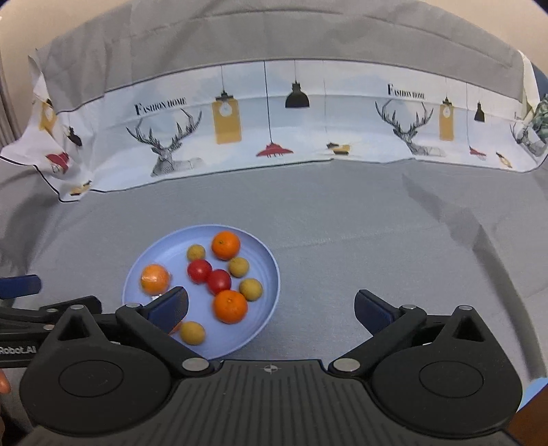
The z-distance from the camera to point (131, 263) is 35 cm.
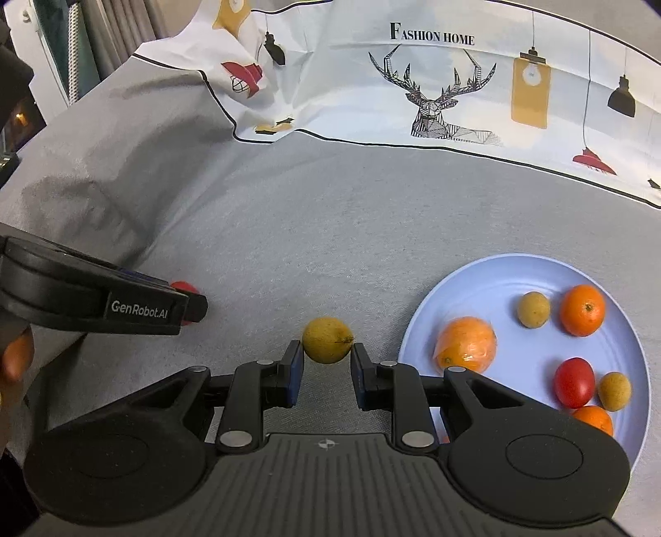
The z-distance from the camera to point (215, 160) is 38 cm.
